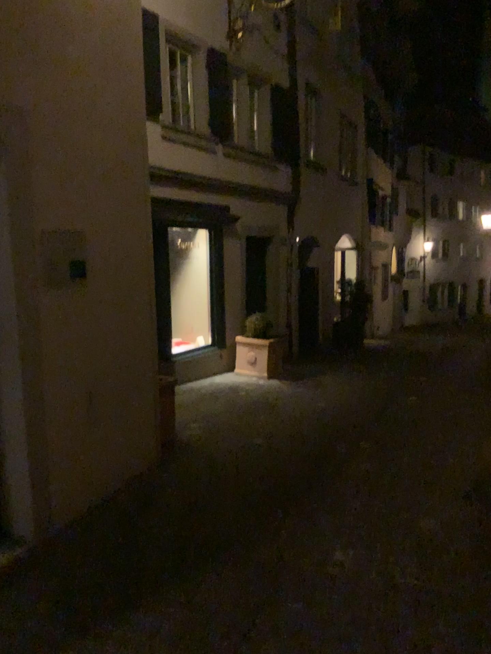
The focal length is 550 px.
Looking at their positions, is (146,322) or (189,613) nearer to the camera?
(189,613)

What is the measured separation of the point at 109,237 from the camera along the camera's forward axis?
3.58 metres

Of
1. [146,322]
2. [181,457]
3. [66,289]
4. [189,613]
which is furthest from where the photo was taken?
[181,457]

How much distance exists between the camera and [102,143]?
11.5 feet

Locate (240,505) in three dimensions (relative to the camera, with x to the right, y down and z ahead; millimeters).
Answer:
(-27, 1249, 3672)

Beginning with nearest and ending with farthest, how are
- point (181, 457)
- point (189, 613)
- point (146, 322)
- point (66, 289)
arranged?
point (189, 613), point (66, 289), point (146, 322), point (181, 457)

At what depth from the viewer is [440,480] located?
4105mm

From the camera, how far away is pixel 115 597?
8.55 feet

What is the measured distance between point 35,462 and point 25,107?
73.1 inches

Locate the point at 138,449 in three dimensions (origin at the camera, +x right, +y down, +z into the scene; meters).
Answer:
(-0.78, 0.96, 4.04)

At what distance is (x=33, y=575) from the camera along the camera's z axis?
278 centimetres

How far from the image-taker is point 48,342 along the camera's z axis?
9.84ft

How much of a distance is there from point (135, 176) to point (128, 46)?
2.86ft

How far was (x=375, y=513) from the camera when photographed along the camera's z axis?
3.56 m

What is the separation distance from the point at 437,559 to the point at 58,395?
2.28m

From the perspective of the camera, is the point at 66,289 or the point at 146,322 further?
the point at 146,322

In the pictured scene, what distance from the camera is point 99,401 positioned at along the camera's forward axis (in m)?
3.53

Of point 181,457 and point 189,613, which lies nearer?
point 189,613

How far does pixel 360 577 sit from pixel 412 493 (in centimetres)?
122

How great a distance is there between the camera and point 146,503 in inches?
143

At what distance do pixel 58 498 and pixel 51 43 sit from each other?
100.0 inches

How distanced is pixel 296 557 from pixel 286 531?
30 centimetres

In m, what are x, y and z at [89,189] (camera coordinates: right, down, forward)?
(-0.95, -0.80, 3.35)
